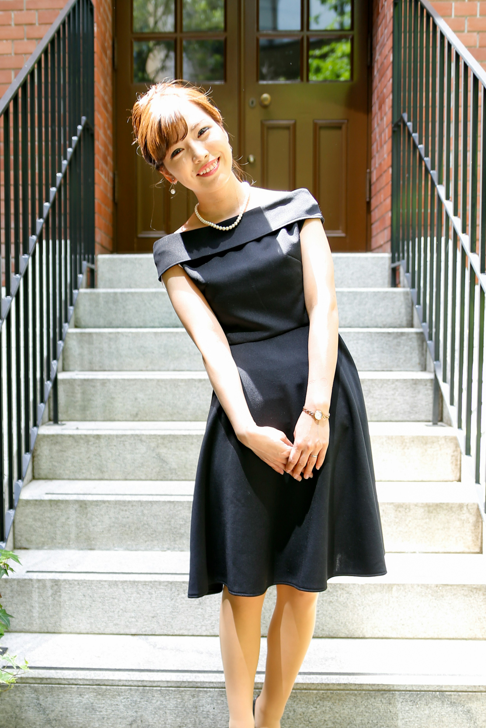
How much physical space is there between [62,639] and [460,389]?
1.56 metres

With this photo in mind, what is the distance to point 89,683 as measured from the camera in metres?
2.23

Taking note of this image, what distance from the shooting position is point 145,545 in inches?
108

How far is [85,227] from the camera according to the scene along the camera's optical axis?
3.90 meters

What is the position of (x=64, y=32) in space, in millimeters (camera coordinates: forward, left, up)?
(3533, 759, 1404)

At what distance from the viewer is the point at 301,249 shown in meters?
1.91

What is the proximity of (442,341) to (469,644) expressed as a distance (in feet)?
3.72

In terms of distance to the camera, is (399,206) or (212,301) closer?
(212,301)

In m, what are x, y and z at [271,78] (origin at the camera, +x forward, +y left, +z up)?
(4.84, -0.16, 1.64)

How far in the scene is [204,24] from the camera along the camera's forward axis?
4.82 m

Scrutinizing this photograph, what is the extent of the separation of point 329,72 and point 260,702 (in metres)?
3.75

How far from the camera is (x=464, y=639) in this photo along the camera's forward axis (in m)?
2.51

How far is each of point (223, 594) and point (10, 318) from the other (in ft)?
4.01

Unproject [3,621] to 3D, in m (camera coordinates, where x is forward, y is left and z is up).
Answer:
(2.09, 0.62, -0.67)

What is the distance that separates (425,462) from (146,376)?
1.11 m

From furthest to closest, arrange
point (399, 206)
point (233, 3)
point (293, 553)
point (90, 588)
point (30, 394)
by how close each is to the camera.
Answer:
point (233, 3)
point (399, 206)
point (30, 394)
point (90, 588)
point (293, 553)

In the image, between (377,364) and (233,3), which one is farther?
(233,3)

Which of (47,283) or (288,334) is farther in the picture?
(47,283)

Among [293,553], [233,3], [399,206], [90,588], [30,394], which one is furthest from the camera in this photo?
[233,3]

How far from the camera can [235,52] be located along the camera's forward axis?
481 cm

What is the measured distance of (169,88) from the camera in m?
1.90

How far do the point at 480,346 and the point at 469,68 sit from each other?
978mm

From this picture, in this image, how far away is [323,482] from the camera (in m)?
1.89
